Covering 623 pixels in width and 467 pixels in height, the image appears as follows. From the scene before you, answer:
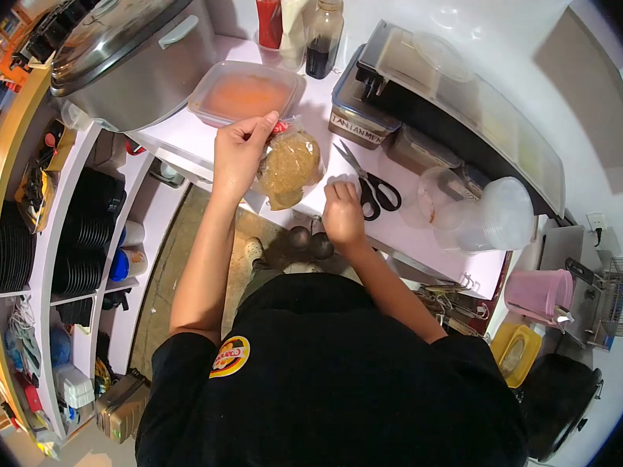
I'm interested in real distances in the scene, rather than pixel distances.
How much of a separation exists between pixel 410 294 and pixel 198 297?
307 millimetres

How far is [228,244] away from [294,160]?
13.8cm

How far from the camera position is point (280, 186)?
31.0 cm

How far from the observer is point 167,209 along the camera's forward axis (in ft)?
3.59

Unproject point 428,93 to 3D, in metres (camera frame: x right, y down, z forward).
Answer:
(0.164, -0.191, 0.260)

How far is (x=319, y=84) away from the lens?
46.7 centimetres

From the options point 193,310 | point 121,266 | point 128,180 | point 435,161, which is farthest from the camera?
point 121,266

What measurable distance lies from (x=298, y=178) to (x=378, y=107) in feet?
0.62

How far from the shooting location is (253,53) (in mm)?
484

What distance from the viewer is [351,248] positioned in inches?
15.27

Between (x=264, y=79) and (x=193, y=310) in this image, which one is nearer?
(x=193, y=310)

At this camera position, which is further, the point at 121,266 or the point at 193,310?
the point at 121,266

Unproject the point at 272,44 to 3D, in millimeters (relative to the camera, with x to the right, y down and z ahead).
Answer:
(-74, -380, 364)

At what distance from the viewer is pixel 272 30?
33.3 cm

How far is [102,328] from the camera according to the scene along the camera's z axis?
99.2 centimetres

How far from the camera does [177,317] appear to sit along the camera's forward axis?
290 mm

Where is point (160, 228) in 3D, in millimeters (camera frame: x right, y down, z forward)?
(-813, -27, 1110)

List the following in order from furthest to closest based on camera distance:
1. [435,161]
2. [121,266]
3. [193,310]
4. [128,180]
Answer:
[121,266] → [128,180] → [435,161] → [193,310]

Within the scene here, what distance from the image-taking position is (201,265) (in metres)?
0.28

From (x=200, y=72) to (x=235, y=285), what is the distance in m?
1.08

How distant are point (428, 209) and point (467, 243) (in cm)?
11.1

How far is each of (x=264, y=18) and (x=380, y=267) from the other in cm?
48.3

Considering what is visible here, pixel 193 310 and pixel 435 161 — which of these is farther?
pixel 435 161
